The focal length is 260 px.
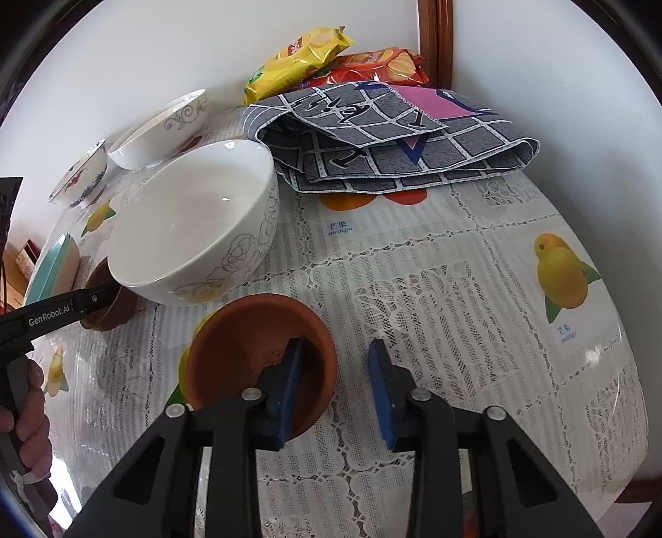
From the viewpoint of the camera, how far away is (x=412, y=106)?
0.20 metres

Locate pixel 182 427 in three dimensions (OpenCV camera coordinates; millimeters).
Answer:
(-45, 43, 56)

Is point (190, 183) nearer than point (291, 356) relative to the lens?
No

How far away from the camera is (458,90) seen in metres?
0.36

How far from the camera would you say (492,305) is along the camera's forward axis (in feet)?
0.43

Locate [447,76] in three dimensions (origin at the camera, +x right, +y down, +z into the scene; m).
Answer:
(0.231, -0.429, 0.363)

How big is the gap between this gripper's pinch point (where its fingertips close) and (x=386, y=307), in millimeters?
37

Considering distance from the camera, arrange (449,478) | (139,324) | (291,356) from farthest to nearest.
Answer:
(139,324)
(291,356)
(449,478)

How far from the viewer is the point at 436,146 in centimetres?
18.3

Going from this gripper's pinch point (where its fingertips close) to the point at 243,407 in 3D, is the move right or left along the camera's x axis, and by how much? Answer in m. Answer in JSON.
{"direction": "left", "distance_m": 0.030}

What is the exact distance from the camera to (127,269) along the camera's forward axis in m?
0.12

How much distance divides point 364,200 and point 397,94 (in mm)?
145

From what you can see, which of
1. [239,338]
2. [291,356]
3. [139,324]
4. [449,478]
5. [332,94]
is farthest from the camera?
[332,94]

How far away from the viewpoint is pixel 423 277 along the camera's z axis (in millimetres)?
147

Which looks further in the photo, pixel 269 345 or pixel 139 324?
pixel 139 324

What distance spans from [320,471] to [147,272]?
154 millimetres

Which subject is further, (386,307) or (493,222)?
(493,222)

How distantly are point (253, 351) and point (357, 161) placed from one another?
154mm

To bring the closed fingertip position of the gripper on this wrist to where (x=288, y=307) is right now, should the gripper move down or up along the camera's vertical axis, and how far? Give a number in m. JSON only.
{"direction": "up", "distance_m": 0.025}

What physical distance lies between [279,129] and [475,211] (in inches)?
7.08

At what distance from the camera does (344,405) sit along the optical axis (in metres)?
0.11

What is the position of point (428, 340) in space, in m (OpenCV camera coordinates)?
(0.049, 0.031, 0.127)

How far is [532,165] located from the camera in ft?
0.92

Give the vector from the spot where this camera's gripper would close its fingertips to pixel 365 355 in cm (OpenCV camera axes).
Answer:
(1.4, 0.1, -0.3)

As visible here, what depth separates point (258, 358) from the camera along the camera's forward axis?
126 mm

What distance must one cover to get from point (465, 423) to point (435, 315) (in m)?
0.08

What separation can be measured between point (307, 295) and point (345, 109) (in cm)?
19.7
